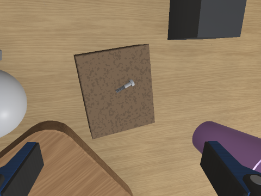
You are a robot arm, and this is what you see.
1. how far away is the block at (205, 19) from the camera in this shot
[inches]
Around 6.8 in
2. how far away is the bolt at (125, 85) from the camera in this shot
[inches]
Around 7.0 in
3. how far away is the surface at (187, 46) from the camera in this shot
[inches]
Around 9.4 in
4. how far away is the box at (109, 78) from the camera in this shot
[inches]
Around 6.9 in
